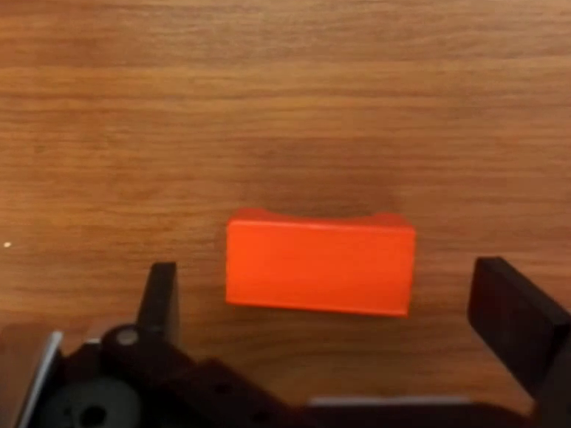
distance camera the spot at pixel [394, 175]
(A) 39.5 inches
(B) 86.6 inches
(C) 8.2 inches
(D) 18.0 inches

(C) 8.2 inches

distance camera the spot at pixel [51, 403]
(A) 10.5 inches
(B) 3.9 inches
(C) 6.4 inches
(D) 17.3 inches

(B) 3.9 inches

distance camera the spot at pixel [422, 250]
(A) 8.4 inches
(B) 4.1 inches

(A) 8.4 inches

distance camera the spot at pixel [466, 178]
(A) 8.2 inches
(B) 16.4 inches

(A) 8.2 inches

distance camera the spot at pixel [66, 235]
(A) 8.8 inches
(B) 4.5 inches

(A) 8.8 inches

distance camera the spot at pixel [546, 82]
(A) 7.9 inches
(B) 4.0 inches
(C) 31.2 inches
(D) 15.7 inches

(A) 7.9 inches

